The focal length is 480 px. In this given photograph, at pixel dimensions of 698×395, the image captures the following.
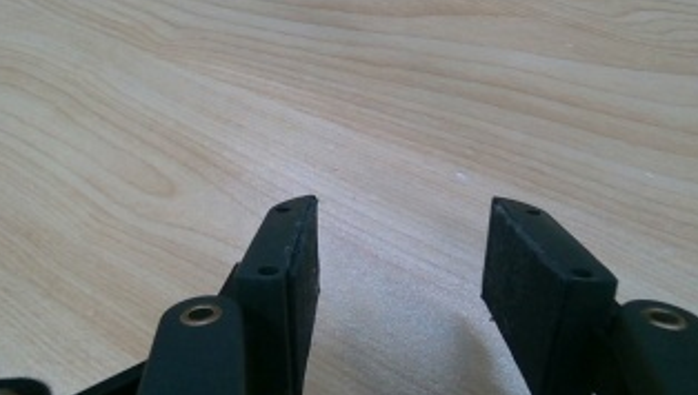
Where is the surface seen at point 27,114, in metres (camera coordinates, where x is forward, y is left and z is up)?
(0.174, 0.113, 0.029)

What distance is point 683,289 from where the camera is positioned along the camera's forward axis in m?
0.117

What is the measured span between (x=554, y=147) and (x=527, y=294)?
82 mm

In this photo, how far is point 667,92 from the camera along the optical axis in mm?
159

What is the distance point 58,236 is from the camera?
0.140 metres

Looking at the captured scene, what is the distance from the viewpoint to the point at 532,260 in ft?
0.261

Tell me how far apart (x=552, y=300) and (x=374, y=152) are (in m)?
0.088

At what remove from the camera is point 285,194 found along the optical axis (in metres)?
0.144

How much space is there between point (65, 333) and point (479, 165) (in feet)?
0.398

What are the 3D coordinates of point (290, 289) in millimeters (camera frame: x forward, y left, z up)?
(75, 9, -14)

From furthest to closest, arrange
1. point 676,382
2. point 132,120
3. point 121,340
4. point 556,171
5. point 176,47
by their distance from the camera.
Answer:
point 176,47, point 132,120, point 556,171, point 121,340, point 676,382

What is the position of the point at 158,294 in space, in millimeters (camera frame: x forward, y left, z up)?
(126, 49, -25)

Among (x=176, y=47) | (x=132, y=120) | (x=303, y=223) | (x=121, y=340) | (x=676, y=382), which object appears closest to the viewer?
(x=676, y=382)

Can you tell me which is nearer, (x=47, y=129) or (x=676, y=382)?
(x=676, y=382)

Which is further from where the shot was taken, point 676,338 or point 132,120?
point 132,120

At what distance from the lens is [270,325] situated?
0.239 feet

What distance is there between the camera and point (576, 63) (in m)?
0.171

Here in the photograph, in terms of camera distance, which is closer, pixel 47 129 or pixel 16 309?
pixel 16 309

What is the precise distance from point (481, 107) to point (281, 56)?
0.077 m

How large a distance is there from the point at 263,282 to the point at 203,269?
0.211 ft

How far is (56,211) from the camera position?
0.146 metres

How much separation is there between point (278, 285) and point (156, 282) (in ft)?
0.231

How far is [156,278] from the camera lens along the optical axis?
0.424 ft
